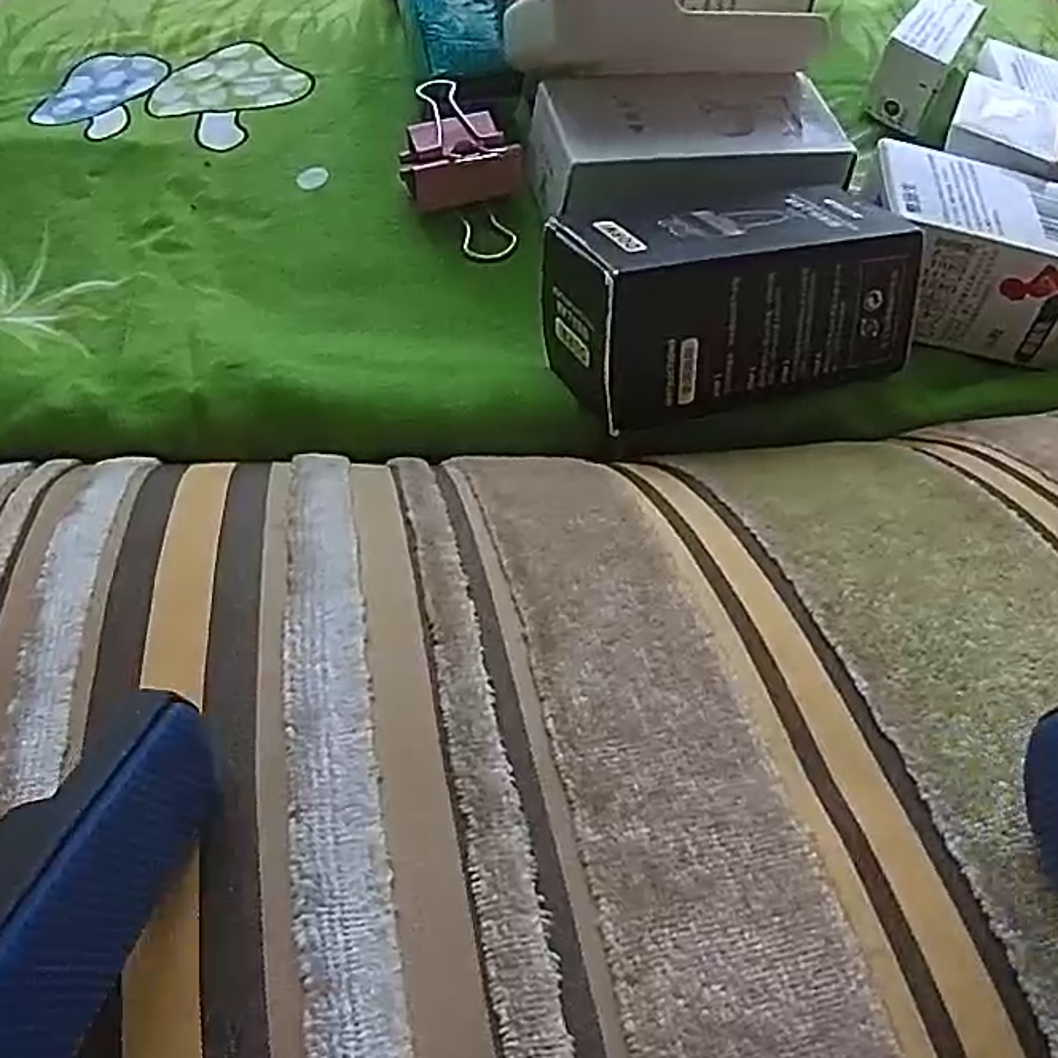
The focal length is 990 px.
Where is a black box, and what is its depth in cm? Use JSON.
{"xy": [673, 316], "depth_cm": 20.5}
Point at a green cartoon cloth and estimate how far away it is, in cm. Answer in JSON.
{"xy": [16, 107], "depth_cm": 29.3}
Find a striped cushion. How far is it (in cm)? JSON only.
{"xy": [619, 985], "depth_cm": 9.6}
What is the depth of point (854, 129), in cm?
33.8
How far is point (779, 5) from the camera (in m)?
0.310
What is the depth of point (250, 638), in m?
0.134
